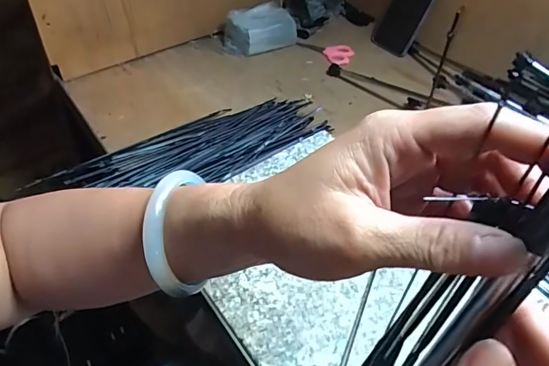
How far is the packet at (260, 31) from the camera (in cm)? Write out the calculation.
Edges: (223, 37), (295, 21)
Real size ≈ 13.2 cm
Size in pixels = √((295 - 223)² + (37 - 21)²) = 74 px
Focal length ≈ 420 px
Distance from the camera = focal length · real size / size in pixels = 420 · 13.2 / 74 = 74.9 cm
